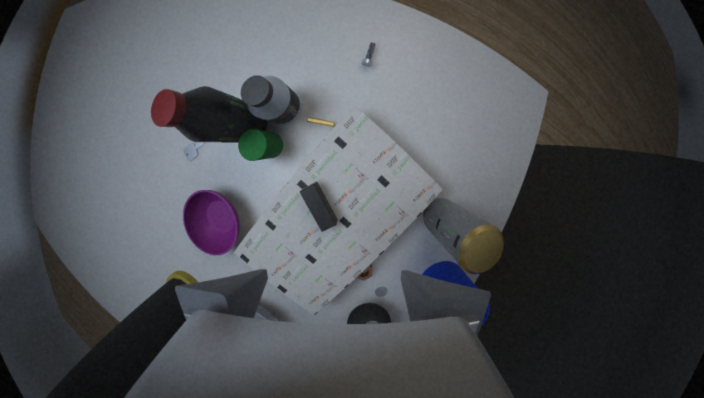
end effector tip to the bottle near (271, 99) distance: 17.9cm
end effector tip to the bottle near (204, 114) distance: 16.9cm
end effector tip to the nut distance: 23.2cm
